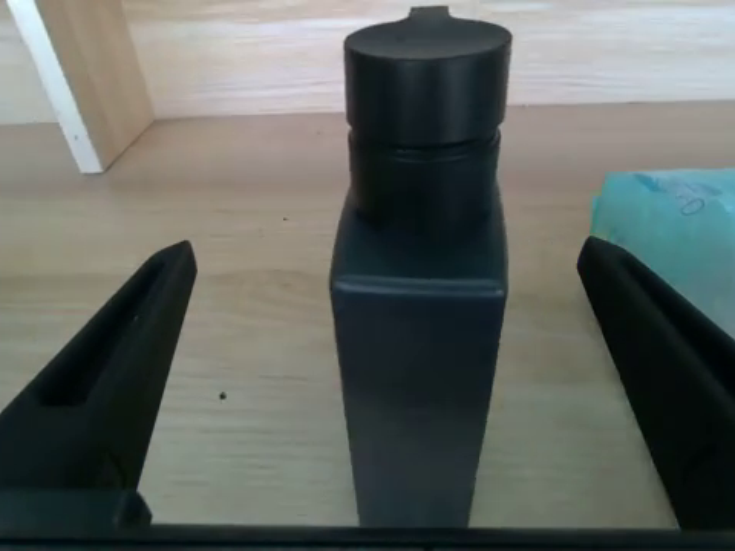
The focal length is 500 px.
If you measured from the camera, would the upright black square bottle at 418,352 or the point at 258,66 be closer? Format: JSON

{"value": "upright black square bottle at 418,352"}

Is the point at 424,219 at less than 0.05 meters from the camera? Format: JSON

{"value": false}

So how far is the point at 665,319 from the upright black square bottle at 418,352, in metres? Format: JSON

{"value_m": 0.046}

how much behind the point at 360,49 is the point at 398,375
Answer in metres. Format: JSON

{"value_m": 0.022}

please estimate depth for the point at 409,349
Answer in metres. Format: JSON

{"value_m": 0.097}

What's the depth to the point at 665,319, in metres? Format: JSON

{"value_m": 0.095}

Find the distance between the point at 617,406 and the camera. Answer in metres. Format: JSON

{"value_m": 0.185}

